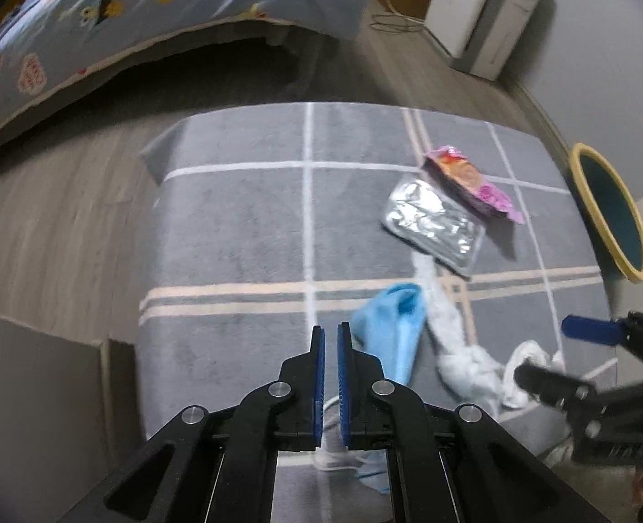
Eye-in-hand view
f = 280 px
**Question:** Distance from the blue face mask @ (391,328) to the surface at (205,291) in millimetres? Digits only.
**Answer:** 136

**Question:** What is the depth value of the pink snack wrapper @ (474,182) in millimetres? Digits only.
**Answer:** 241

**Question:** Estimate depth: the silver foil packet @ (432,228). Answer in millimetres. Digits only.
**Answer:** 230

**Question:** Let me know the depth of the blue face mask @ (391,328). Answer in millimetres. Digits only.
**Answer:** 159

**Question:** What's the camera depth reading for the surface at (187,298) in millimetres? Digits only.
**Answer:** 195

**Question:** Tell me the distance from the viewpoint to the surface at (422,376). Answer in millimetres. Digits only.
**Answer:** 188

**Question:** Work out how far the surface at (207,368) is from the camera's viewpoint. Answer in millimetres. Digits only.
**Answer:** 178

